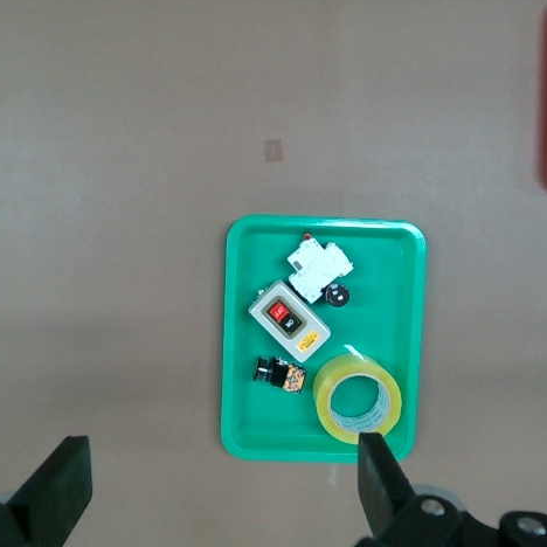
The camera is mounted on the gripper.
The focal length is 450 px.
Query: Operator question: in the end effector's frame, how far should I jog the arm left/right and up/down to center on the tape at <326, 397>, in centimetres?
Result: It's 10 centimetres to the right and 14 centimetres down in the gripper's frame.
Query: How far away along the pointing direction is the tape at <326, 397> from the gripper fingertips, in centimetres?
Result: About 41 centimetres.
